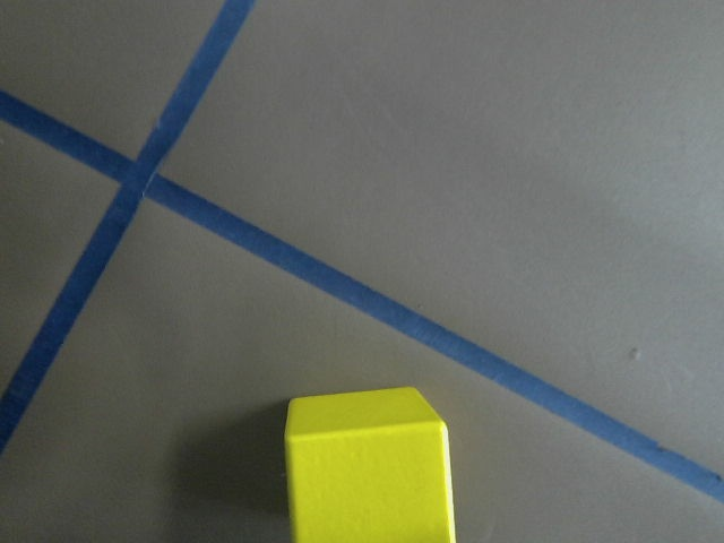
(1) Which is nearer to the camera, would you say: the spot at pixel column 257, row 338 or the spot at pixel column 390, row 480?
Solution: spot at pixel column 390, row 480
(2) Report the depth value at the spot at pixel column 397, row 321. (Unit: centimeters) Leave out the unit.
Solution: 20.7
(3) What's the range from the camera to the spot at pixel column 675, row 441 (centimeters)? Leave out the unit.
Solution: 21.7
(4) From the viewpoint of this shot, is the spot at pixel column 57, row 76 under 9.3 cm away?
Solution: No.
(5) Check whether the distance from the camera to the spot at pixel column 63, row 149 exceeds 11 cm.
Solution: Yes.
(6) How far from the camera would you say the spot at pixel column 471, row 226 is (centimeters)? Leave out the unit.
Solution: 20.9
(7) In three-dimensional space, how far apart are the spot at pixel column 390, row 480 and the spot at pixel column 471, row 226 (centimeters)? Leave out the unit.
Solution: 10.2
